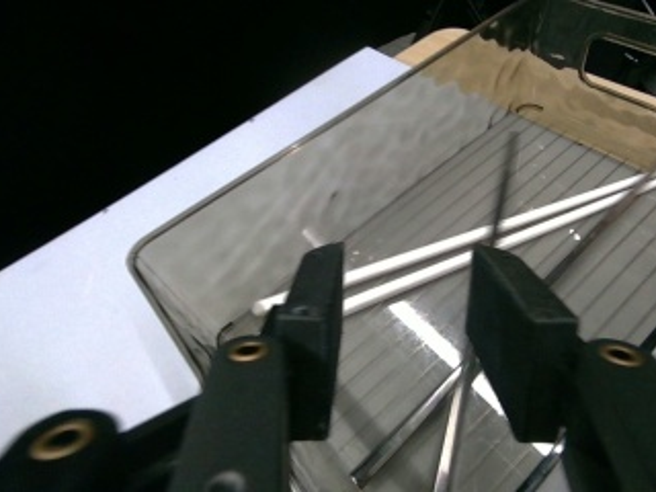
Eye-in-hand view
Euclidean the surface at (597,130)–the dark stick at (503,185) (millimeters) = 70
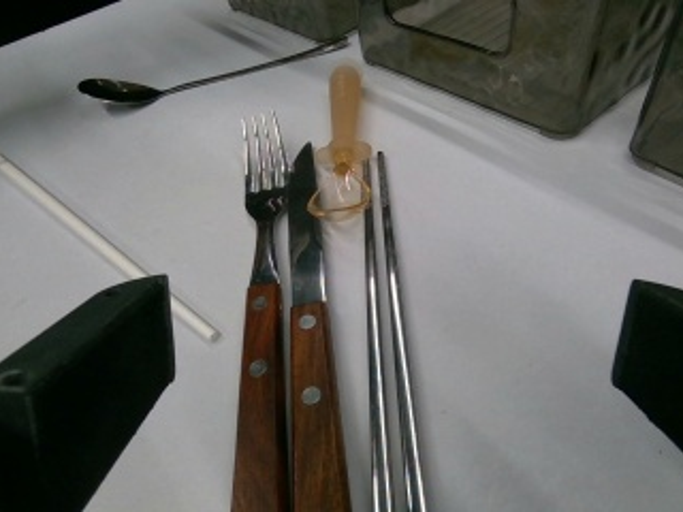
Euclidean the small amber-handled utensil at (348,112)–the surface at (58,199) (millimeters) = 168
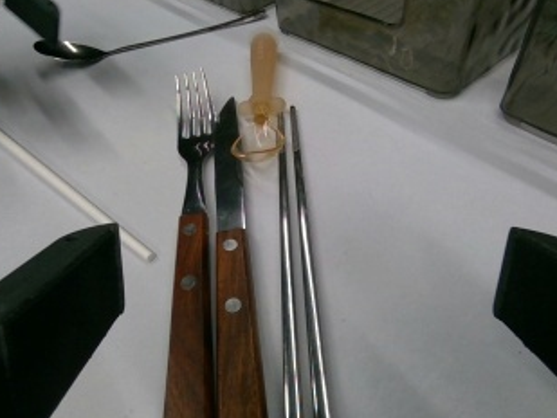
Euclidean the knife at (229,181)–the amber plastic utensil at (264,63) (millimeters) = 94
